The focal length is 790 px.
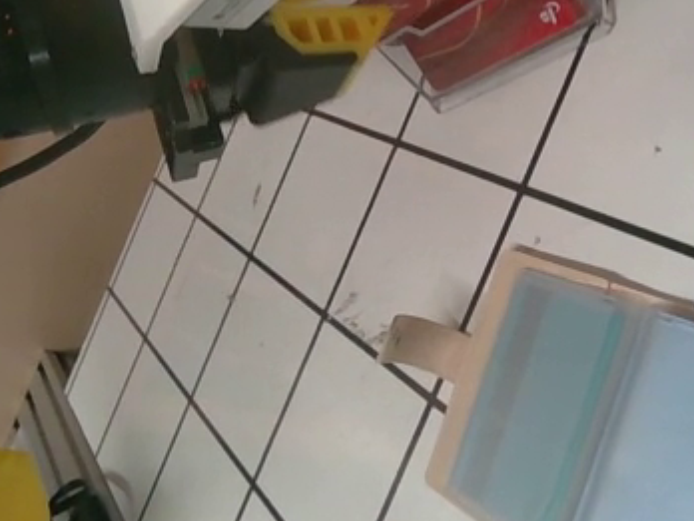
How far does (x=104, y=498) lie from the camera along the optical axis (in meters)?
0.573

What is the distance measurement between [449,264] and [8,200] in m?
0.482

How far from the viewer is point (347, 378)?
399 millimetres

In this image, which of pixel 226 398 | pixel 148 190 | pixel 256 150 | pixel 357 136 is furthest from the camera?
pixel 148 190

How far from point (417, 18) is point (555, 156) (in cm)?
9.1

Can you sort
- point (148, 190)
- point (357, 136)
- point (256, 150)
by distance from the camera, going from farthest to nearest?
point (148, 190)
point (256, 150)
point (357, 136)

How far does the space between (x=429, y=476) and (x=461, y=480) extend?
0.021m

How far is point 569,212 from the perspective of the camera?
1.022 feet

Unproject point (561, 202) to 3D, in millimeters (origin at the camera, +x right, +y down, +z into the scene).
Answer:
(88, -24, 317)

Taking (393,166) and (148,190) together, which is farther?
(148,190)

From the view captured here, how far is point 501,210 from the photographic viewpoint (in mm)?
343

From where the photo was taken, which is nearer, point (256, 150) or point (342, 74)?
point (342, 74)

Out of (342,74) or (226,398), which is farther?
(226,398)

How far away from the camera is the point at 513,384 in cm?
30.3

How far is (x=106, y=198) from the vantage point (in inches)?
29.03

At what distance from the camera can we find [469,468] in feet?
1.020

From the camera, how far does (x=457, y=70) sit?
36.5cm

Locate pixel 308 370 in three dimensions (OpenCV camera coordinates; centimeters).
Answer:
(-2.0, 5.8, 42.8)

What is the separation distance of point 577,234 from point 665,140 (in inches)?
1.95

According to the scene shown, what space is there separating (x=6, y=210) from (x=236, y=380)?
33.7 cm

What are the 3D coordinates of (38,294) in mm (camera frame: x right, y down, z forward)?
(-278, 29, 744)

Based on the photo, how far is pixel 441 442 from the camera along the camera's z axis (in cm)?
33.0
